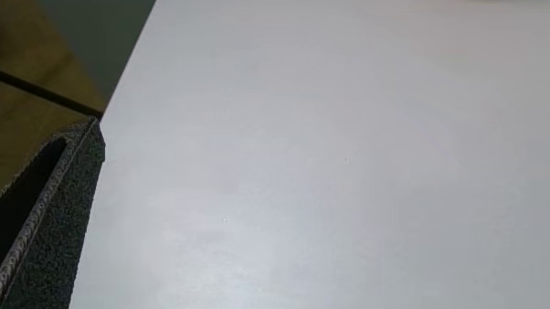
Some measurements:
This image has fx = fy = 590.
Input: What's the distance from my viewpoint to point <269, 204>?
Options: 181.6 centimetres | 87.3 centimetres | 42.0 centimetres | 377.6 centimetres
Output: 42.0 centimetres
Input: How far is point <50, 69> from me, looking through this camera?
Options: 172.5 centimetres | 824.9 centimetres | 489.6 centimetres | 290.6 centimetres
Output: 172.5 centimetres
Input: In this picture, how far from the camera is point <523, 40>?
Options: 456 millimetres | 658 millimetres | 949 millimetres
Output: 456 millimetres
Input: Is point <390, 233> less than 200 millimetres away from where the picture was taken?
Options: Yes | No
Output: No
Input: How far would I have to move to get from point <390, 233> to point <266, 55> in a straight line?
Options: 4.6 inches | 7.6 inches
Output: 7.6 inches
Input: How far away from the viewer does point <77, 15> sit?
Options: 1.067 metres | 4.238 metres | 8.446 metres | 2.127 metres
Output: 1.067 metres
